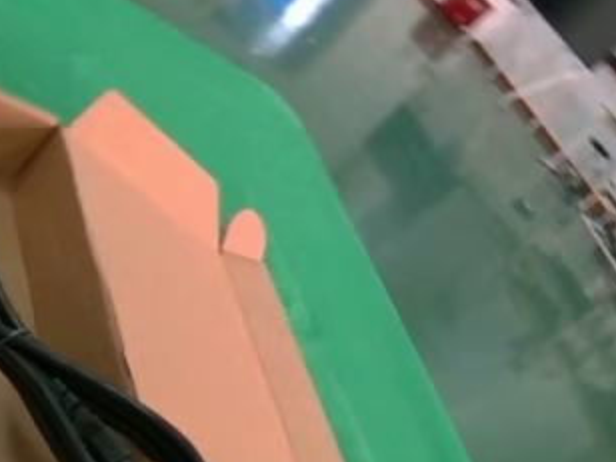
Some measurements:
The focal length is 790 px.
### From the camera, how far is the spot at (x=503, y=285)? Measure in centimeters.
360.4

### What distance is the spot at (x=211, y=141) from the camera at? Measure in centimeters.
70.6

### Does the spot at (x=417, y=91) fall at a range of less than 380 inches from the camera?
Yes

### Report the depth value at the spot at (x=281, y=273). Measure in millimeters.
639

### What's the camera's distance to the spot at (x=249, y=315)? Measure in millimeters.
554

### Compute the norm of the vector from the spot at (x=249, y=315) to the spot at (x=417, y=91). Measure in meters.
4.473

